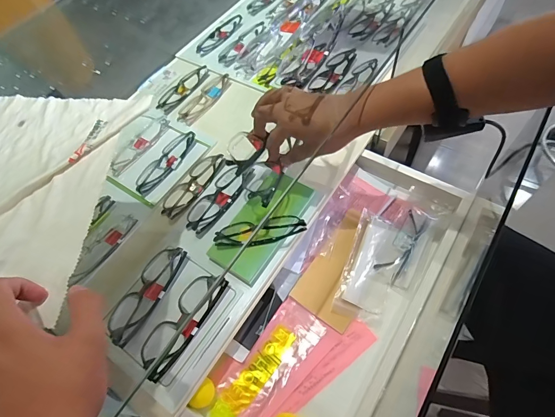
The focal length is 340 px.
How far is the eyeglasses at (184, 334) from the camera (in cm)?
47.2
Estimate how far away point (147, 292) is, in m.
0.482
